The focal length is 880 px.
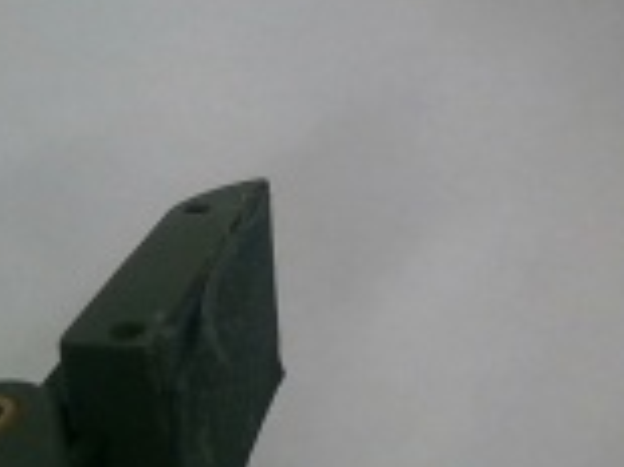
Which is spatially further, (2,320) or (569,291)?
(569,291)

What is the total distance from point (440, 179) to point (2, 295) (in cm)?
8.8

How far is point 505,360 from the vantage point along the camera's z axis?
0.566 ft

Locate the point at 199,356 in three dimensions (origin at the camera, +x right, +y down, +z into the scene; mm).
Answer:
(-10, 11, 80)

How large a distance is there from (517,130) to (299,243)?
6.2 cm

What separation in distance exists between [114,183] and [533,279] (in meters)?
0.086

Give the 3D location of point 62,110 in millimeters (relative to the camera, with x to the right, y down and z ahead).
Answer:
(-44, -22, 167)

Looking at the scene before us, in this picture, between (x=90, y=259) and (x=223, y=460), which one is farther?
(x=90, y=259)

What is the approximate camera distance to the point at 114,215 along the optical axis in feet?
0.531

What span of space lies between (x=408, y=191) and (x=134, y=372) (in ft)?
0.385

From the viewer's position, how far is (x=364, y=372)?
0.163m

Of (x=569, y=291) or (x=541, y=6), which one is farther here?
(x=541, y=6)

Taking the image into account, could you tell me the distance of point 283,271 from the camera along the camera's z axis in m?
0.166

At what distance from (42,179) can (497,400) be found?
0.093m

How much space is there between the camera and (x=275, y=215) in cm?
17.1

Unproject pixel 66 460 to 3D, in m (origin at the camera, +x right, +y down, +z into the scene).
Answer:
(-0.018, 0.017, 0.068)

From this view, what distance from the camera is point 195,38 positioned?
182 mm

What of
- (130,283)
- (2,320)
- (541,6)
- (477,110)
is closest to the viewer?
(130,283)

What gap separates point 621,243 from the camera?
194 millimetres

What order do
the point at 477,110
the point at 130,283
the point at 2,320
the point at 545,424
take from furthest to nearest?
the point at 477,110 → the point at 545,424 → the point at 2,320 → the point at 130,283

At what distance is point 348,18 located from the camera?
7.73 inches

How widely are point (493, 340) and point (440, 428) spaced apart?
22mm

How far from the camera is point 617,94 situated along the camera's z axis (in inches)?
8.40
